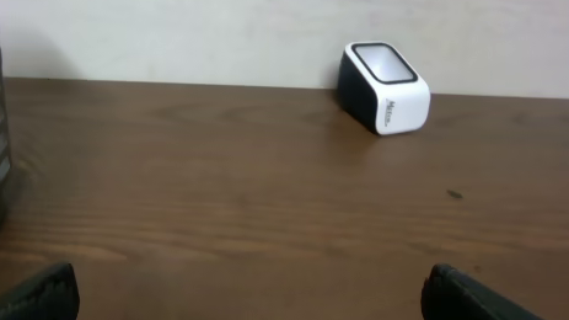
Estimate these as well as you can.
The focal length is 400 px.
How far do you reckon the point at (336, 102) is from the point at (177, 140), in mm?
About 259 mm

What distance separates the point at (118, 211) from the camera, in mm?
About 348 mm

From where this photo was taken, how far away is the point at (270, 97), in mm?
About 593 mm

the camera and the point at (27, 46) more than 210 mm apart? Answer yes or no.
Yes

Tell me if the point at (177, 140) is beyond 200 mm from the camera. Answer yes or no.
Yes

